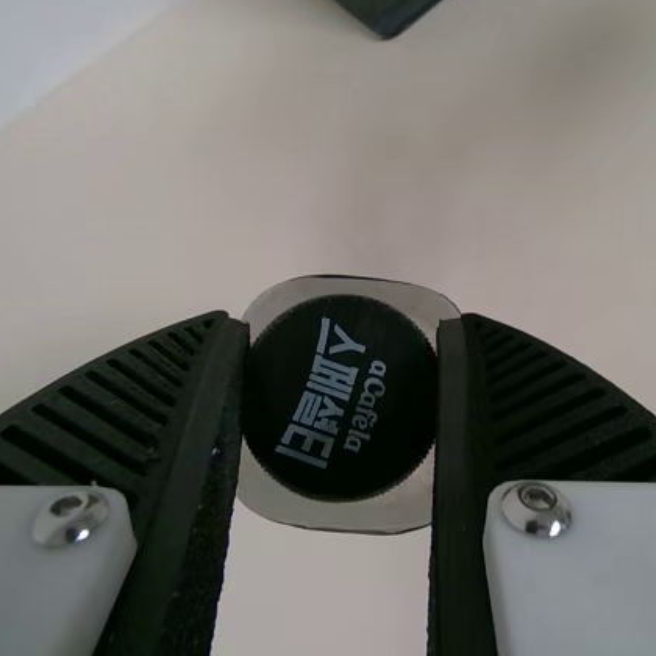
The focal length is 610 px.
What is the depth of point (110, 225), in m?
0.39
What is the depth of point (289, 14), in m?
0.44
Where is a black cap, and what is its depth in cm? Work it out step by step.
Position in the image: (342, 370)
Opposite edges: (336, 500), (343, 296)
Size in pixels = √((343 - 336)² + (500 - 296)²) = 204 px
True size ≈ 3.7 cm
Distance = focal length × true size / size in pixels = 610 × 3.7 / 204 = 11.1 cm
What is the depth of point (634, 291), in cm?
37.5
